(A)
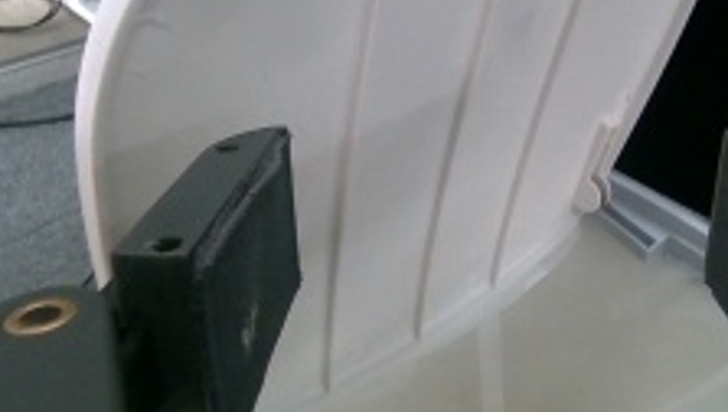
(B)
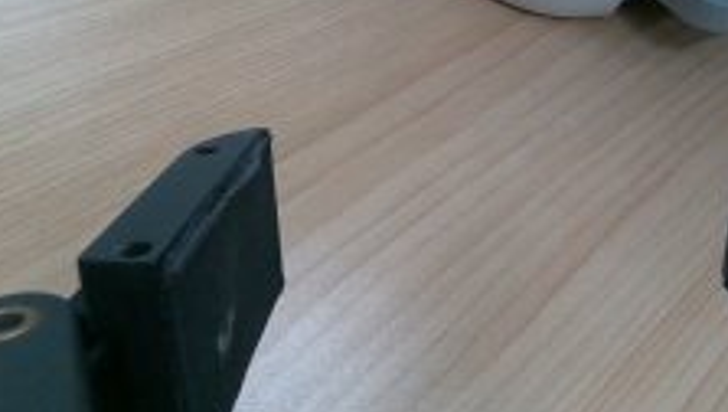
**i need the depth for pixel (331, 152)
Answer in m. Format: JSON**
{"result_m": 0.199}

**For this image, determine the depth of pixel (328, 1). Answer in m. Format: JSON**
{"result_m": 0.235}

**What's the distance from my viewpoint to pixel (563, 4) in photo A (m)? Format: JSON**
{"result_m": 0.158}

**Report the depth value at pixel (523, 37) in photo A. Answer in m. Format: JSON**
{"result_m": 0.157}

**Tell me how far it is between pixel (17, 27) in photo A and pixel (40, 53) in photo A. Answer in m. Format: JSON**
{"result_m": 0.130}

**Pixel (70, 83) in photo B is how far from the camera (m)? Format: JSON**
{"result_m": 0.204}

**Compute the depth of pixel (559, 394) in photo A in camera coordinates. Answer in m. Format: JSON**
{"result_m": 0.252}

